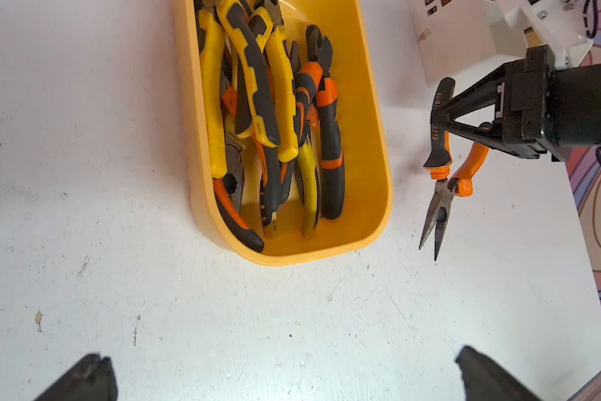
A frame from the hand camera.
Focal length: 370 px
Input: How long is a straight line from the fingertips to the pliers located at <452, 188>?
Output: It's 0.338 m.
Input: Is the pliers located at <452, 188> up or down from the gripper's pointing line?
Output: Move down.
